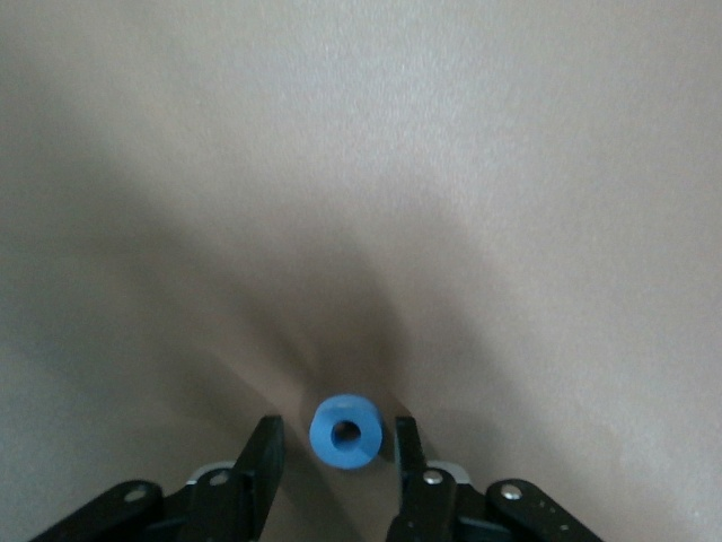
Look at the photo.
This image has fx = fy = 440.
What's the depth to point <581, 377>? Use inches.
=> ~5.8 inches
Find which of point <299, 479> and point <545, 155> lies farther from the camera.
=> point <299, 479>
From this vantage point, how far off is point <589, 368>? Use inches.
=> ~5.8 inches
